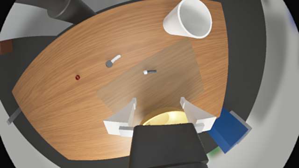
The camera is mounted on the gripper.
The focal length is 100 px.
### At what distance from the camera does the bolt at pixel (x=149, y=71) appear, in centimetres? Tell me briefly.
The bolt at pixel (x=149, y=71) has a depth from the camera of 25.2 centimeters.

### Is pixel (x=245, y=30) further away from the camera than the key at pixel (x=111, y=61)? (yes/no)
Yes

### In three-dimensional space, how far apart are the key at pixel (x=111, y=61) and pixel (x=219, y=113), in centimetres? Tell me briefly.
Measured point to point, the key at pixel (x=111, y=61) and pixel (x=219, y=113) are 58.5 centimeters apart.

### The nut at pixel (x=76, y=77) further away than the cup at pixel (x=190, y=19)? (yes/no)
Yes

